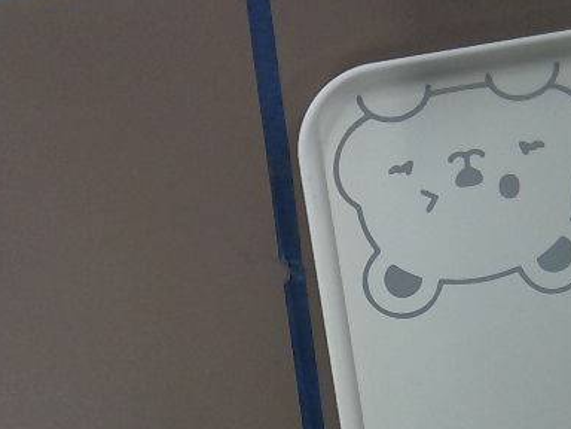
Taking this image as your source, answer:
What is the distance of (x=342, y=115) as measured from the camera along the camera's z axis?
0.298 metres

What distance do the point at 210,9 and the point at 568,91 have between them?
155mm

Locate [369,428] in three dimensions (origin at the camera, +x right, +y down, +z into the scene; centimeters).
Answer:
(3.8, 9.6, 30.8)

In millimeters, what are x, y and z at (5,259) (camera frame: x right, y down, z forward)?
(-123, 20, 298)

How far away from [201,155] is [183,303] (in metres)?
0.065

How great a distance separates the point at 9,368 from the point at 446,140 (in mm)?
217

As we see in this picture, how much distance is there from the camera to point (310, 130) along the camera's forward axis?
29.2cm

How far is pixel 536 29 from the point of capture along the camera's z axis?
30.1 centimetres

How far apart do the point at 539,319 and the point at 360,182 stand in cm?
10.0

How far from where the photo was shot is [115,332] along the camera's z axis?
30.3cm

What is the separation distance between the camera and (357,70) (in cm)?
29.0

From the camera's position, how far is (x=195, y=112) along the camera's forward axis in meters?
0.296

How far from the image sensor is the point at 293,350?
1.011 ft

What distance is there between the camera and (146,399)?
0.307m

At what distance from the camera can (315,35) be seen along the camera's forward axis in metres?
0.296

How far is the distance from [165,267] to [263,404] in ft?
0.251

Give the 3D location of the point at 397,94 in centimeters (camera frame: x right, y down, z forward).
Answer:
(4.7, -5.0, 29.8)

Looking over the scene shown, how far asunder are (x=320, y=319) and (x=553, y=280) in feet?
0.339
